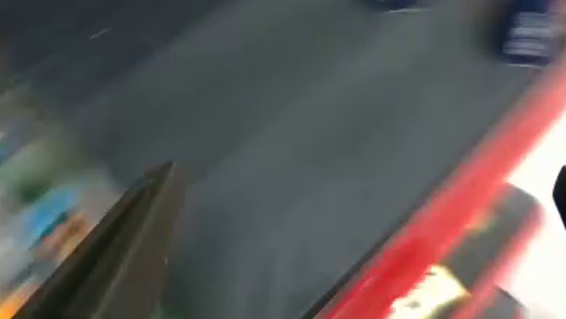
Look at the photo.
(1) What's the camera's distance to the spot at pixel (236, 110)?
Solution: 41 centimeters
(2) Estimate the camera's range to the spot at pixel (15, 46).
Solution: 41 centimeters
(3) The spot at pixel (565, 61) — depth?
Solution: 36 centimeters
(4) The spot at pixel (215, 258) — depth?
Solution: 32 centimeters
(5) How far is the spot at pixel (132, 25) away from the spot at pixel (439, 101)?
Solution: 28 centimeters
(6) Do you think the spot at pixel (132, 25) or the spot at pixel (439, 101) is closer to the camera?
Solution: The spot at pixel (439, 101)
